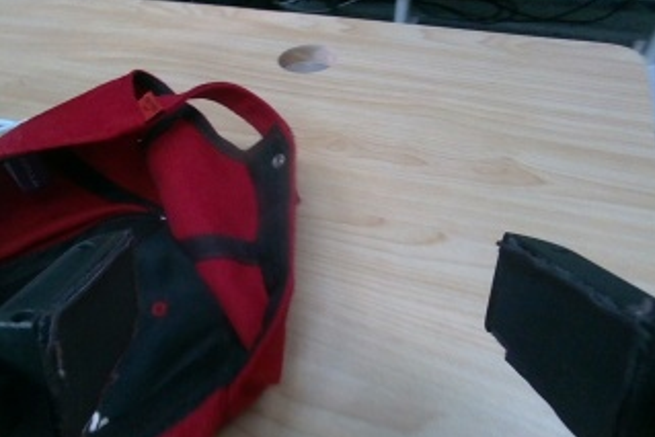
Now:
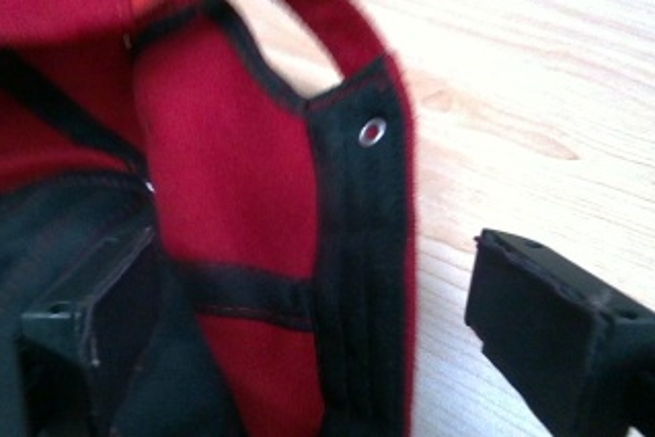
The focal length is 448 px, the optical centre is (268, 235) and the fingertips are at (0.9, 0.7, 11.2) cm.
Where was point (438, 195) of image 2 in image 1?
[340, 198]
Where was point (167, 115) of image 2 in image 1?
[167, 172]
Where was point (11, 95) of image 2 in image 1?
[78, 180]
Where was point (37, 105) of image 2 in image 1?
[93, 184]
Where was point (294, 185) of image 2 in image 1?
[242, 194]
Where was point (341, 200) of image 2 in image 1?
[265, 196]
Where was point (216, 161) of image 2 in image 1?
[198, 189]
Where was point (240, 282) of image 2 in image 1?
[216, 242]
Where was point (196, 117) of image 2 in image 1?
[183, 170]
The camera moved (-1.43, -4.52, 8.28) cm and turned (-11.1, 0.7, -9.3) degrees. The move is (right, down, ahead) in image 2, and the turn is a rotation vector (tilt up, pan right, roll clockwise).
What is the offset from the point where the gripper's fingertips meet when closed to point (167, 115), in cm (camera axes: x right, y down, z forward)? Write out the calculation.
Match in image 1: (167, 172)
Lens distortion: small
With the camera's turn undone = (167, 172) rotated by (11.1, -0.7, 9.3) degrees = (175, 63)
Shift in y = 63 − 115 = -52 px
Pixels from centre = 63 − 235 = -172 px
Depth = (focal length × move down − pixels from centre × move ahead) / shift = (448 × (-4.52) − (-172) × 8.28) / (-52) = (-2024.96 − (-1424.16)) / (-52) = -600.8 / (-52) = 11.6 cm
Right of the camera = (x − centre x) × depth / focal length = (167 − 268) × 11.6 / 448 = -2.6 cm
Down from the camera = (y − centre y) × depth / focal length = (115 − 235) × 11.6 / 448 = -3.1 cm
From the fingertips = (right, down, depth) − fingertips = (-2.6, -3.1, 11.6) − (0.9, 0.7, 11.2) = (-3.5, -3.8, 0.4) cm
Between the fingers? no
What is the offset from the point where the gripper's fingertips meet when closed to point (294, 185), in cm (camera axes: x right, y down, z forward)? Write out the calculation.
Match in image 1: (242, 194)
Lens distortion: small
With the camera's turn undone = (242, 194) rotated by (11.1, -0.7, 9.3) degrees = (250, 100)
Shift in y = 100 − 185 = -85 px
Pixels from centre = 100 − 235 = -135 px
Depth = (focal length × move down − pixels from centre × move ahead) / shift = (448 × (-4.52) − (-135) × 8.28) / (-85) = (-2024.96 − (-1117.8)) / (-85) = -907.16 / (-85) = 10.7 cm
Right of the camera = (x − centre x) × depth / focal length = (294 − 268) × 10.7 / 448 = 0.6 cm
Down from the camera = (y − centre y) × depth / focal length = (185 − 235) × 10.7 / 448 = -1.2 cm
From the fingertips = (right, down, depth) − fingertips = (0.6, -1.2, 10.7) − (0.9, 0.7, 11.2) = (-0.3, -1.9, -0.5) cm
Between the fingers? no
